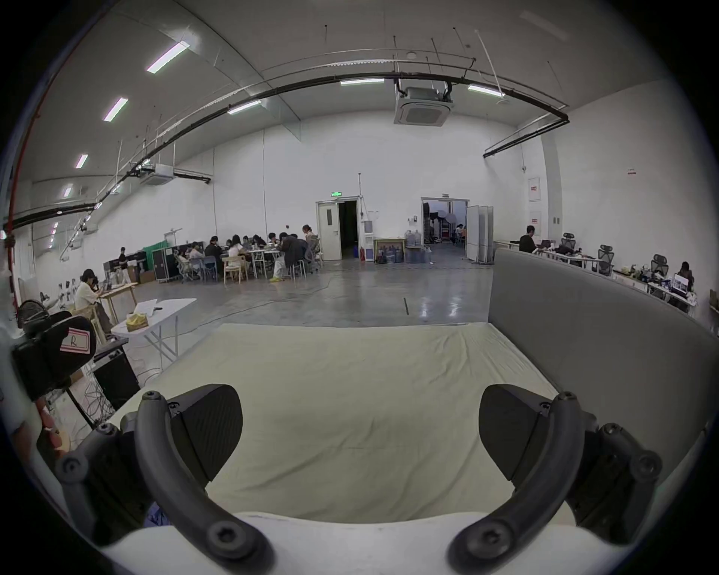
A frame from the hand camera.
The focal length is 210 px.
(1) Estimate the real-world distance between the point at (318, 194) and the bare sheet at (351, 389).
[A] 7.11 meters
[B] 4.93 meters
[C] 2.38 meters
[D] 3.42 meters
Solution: A
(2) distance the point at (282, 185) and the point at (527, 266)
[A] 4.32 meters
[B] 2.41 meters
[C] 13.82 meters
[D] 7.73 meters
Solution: D
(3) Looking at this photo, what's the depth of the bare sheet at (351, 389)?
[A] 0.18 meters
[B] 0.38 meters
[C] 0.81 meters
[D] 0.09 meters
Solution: C
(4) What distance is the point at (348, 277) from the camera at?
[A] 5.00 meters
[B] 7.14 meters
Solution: A
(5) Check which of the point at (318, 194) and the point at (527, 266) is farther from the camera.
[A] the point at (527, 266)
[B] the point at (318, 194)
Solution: B
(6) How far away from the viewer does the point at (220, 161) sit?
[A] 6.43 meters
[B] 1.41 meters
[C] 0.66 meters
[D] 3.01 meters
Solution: A
